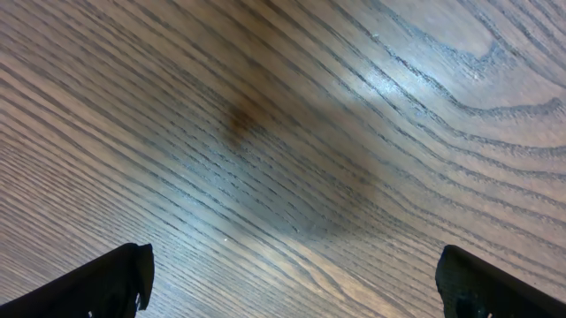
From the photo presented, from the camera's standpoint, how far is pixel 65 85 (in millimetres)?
128

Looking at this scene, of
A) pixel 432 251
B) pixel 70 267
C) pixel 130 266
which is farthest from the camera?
pixel 70 267

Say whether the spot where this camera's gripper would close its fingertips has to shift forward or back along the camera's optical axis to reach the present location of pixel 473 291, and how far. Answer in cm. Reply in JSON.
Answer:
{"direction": "back", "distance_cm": 1.9}

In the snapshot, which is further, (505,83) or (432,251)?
(432,251)

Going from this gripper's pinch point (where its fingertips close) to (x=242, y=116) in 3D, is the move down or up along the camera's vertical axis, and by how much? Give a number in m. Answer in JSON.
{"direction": "up", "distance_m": 0.053}

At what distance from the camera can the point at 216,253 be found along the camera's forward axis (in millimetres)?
156

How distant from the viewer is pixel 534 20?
108 mm

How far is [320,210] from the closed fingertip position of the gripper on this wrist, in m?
0.052

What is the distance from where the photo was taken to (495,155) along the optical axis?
0.416 feet

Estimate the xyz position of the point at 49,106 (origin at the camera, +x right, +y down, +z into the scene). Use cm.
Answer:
(-10.8, -2.5, 13.2)

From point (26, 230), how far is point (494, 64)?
0.246 meters

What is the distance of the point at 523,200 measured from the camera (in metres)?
0.133

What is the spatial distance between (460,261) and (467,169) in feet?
0.207

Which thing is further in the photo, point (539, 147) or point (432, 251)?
point (432, 251)

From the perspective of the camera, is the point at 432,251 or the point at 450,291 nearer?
the point at 450,291

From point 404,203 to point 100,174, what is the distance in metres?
0.151

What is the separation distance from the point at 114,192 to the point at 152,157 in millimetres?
31

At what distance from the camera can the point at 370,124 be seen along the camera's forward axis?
0.412ft

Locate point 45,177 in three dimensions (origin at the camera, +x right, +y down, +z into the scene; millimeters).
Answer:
(-122, 9, 146)

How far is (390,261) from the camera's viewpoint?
0.494ft

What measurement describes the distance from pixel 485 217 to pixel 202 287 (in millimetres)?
155

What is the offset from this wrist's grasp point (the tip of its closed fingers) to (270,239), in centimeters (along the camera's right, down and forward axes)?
(-0.6, 0.8, 5.5)

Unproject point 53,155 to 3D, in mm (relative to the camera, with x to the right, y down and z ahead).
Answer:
(-114, -2, 141)

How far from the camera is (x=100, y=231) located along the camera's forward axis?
0.511ft

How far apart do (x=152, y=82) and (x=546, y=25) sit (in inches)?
6.25

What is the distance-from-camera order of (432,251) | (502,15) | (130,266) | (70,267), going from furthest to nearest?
(70,267) → (432,251) → (502,15) → (130,266)

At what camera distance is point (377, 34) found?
0.113m
